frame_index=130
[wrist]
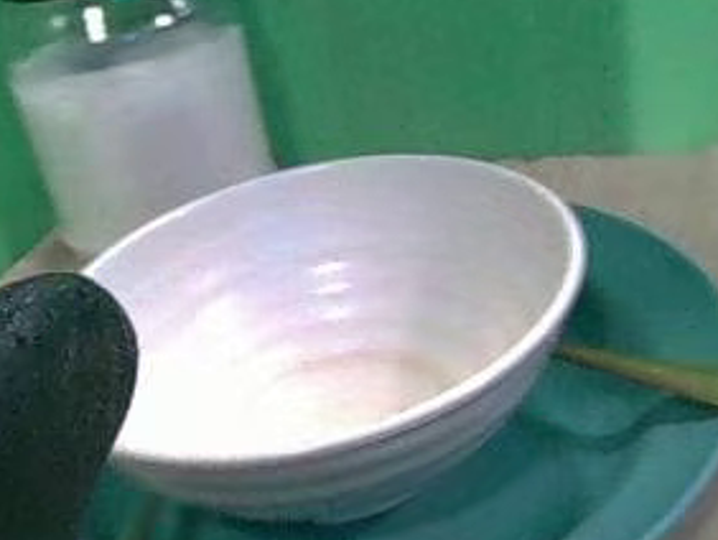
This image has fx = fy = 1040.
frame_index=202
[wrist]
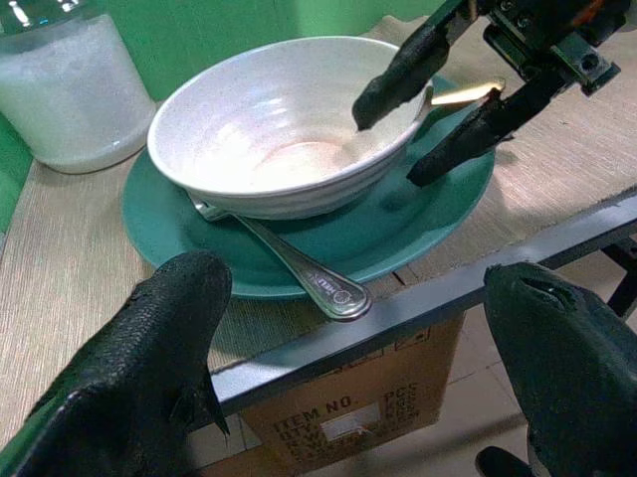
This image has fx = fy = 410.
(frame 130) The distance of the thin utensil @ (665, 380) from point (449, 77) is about 24.2 centimeters.
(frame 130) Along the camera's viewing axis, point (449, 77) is 48.1 centimeters out.
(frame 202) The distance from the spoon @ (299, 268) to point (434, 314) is 7.5 centimeters.
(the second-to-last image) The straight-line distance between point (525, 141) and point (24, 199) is 23.5 centimeters.
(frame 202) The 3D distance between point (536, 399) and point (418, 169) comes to 15.2 centimeters.
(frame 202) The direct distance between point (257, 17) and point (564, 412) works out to 41.1 centimeters.
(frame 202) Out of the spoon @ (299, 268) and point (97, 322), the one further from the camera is point (97, 322).
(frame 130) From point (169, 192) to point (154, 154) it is 1.9 centimeters.
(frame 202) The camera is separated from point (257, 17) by 38.6 centimeters.
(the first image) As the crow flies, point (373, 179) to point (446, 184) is 2.9 centimeters.
